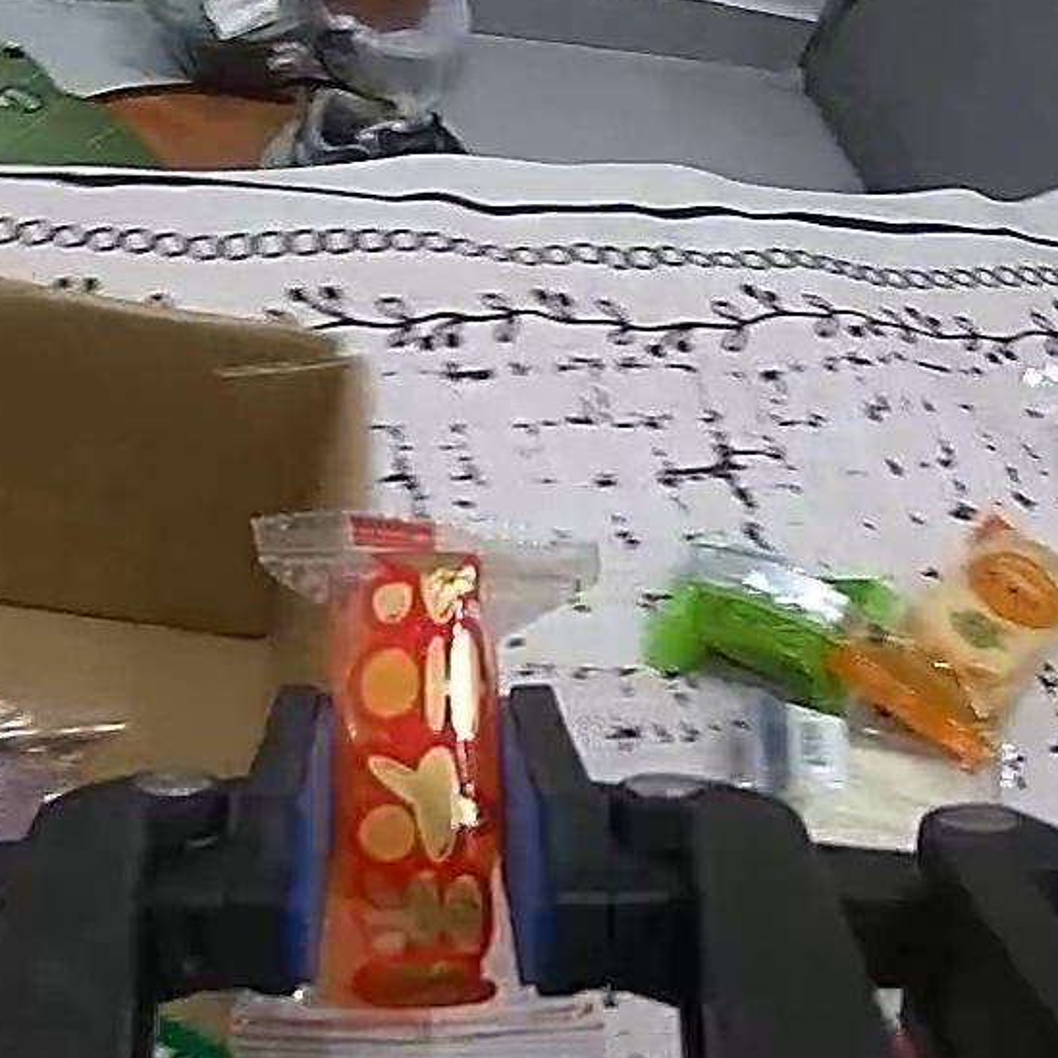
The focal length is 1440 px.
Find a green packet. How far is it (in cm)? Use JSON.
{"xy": [748, 609], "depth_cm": 35.9}
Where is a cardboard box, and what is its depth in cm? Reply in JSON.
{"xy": [31, 478], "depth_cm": 30.8}
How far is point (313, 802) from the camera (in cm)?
10.9
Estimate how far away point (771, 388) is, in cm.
45.3
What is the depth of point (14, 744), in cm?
27.8
